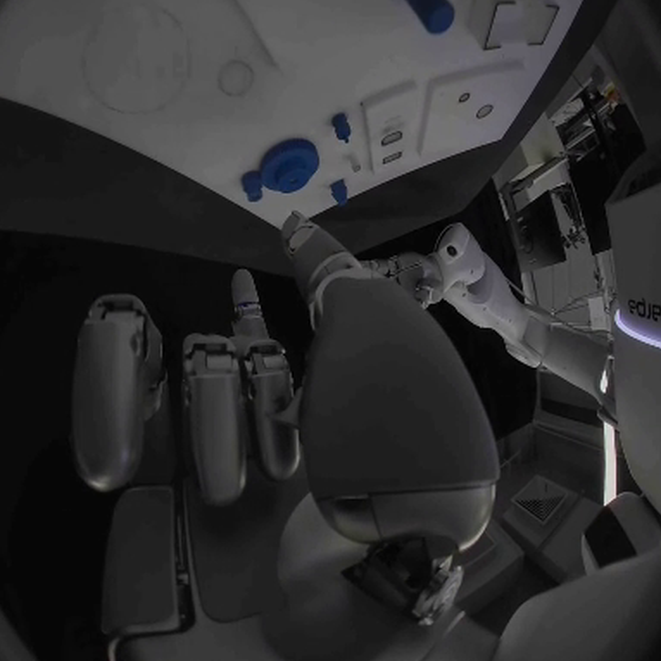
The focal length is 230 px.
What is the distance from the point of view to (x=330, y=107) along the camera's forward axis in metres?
0.16

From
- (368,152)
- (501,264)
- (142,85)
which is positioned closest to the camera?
(142,85)

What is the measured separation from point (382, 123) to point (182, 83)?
0.569 feet

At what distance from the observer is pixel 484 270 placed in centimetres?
35.7

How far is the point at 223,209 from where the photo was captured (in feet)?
0.80

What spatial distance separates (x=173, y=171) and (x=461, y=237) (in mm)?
394

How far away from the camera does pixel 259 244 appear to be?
381 millimetres

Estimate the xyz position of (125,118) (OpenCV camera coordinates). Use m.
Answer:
(-0.126, -0.107, 0.083)

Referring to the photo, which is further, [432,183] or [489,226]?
[489,226]

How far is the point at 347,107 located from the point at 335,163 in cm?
7.4

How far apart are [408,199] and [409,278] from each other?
0.16 meters

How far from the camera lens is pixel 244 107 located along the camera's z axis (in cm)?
12.8

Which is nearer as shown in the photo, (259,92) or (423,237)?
(259,92)

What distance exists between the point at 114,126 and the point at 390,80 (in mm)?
209

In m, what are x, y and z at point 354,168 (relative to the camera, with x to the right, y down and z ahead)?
(0.030, -0.143, 0.233)

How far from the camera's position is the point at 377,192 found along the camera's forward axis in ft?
1.14

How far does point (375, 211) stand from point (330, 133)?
25.8 cm

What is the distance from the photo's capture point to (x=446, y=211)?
0.57 meters

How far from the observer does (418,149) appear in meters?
0.25

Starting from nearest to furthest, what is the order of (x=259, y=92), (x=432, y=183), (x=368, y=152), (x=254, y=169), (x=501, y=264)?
1. (x=259, y=92)
2. (x=254, y=169)
3. (x=368, y=152)
4. (x=432, y=183)
5. (x=501, y=264)

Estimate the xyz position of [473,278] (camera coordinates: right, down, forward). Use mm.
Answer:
(248, -67, 357)

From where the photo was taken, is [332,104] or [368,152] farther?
[368,152]

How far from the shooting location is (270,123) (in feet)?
0.50
